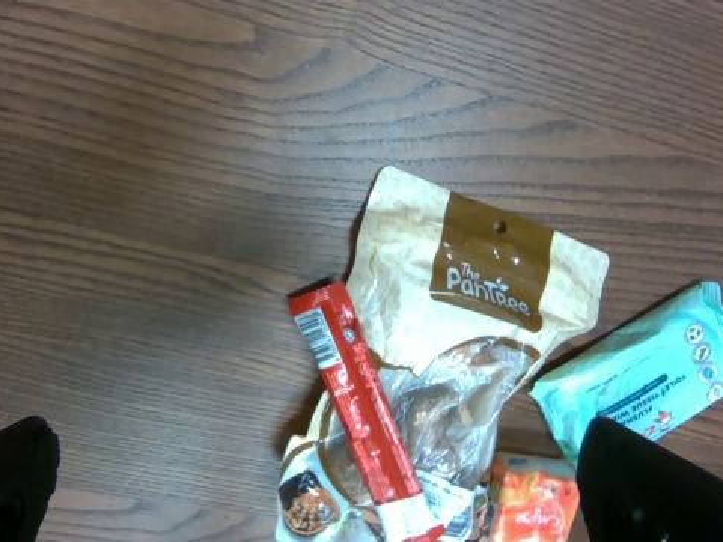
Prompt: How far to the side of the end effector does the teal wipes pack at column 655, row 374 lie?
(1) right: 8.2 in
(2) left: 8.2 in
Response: (1) right: 8.2 in

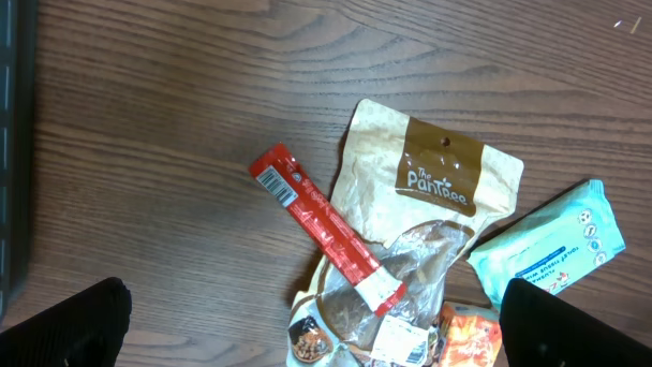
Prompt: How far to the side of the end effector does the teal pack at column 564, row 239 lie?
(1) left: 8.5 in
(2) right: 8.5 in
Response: (2) right: 8.5 in

